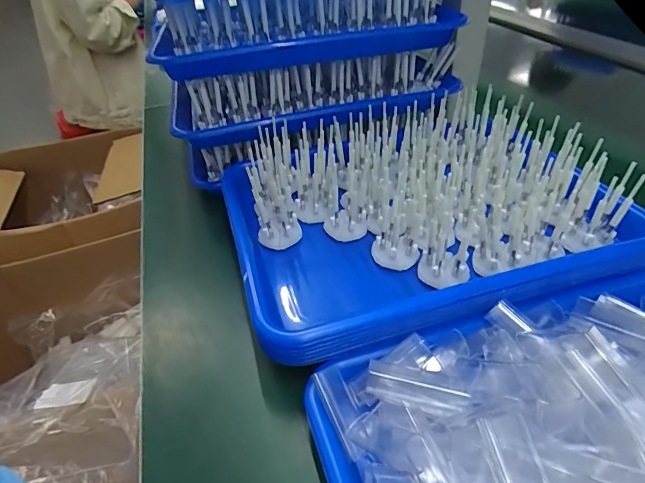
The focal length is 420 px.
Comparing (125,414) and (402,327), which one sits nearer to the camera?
(402,327)

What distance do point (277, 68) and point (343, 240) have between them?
20.0cm

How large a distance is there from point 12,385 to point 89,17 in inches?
35.57

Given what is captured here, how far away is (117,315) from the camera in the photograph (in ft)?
2.736

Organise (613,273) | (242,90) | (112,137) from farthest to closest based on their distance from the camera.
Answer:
(112,137) > (242,90) > (613,273)

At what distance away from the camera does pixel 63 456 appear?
1.613ft

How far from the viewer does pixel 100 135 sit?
1103 millimetres

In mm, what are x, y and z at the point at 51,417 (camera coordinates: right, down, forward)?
(-342, 222, 518)

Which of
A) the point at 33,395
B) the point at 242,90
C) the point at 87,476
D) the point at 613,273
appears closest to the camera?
the point at 613,273

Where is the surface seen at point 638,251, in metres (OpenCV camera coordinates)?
(0.241, 0.008, 0.333)

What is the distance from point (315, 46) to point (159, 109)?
1.243ft

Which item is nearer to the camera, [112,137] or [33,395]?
[33,395]

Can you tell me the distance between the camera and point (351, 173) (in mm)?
433

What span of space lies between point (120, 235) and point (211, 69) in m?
0.476

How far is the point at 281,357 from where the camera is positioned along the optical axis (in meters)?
0.292

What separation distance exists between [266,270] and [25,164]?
1036 millimetres

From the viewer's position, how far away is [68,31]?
1032 mm

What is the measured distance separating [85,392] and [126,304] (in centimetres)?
31.2

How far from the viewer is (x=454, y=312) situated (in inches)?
11.84

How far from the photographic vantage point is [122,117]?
120.0 cm

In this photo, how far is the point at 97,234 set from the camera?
2.676 ft

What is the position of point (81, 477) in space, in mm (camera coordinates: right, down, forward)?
(-286, 281, 490)
